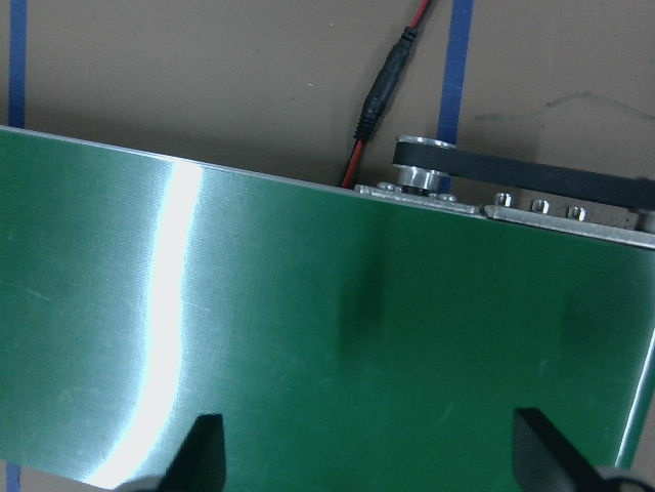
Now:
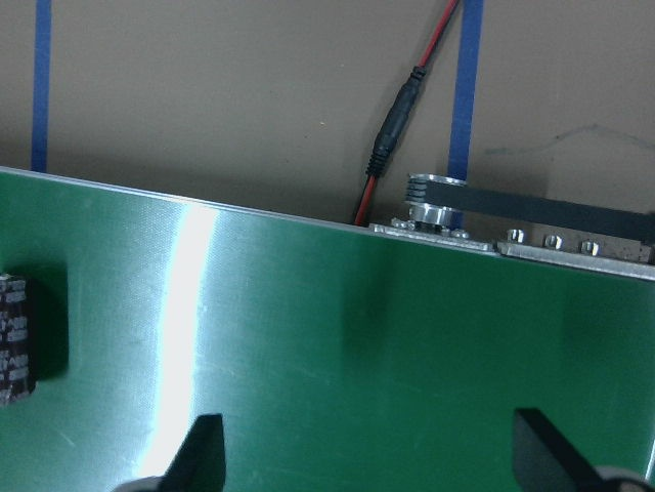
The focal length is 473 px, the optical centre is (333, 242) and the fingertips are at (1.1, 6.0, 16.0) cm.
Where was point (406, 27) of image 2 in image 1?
out of view
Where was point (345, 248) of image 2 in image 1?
[334, 211]
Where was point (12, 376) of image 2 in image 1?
out of view
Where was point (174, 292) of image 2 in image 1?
[159, 266]
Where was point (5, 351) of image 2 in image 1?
out of view
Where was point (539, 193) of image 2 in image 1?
[529, 159]
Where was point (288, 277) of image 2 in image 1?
[278, 245]
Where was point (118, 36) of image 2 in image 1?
out of view
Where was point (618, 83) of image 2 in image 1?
[611, 50]
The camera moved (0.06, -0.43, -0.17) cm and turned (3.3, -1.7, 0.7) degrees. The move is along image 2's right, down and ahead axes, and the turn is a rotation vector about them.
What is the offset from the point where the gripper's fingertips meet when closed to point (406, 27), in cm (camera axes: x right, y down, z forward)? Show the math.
Match in image 1: out of view, so can't triangulate
Depth by eye ≈ 24.6 cm
Right of the camera = (x − centre x) × depth / focal length = (406 − 333) × 24.6 / 473 = 3.8 cm
Down from the camera = (y − centre y) × depth / focal length = (27 − 242) × 24.6 / 473 = -11.2 cm
From the fingertips = (right, down, depth) − fingertips = (3.8, -11.2, 24.6) − (1.1, 6.0, 16.0) = (2.7, -17.2, 8.6) cm
Between the fingers? no
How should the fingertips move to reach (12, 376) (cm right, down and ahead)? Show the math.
Match in image 1: out of view, so can't triangulate
Depth by eye ≈ 20.4 cm
Right of the camera = (x − centre x) × depth / focal length = (12 − 333) × 20.4 / 473 = -13.8 cm
Down from the camera = (y − centre y) × depth / focal length = (376 − 242) × 20.4 / 473 = 5.8 cm
From the fingertips = (right, down, depth) − fingertips = (-13.8, 5.8, 20.4) − (1.1, 6.0, 16.0) = (-14.9, -0.2, 4.4) cm
Between the fingers? no
